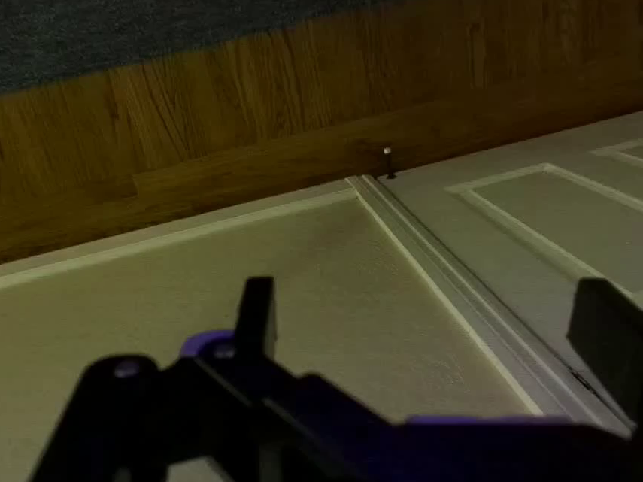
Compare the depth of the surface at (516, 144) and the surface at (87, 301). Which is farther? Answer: the surface at (516, 144)
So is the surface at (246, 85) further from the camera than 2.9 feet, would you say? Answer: yes
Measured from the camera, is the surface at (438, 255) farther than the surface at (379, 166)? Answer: no
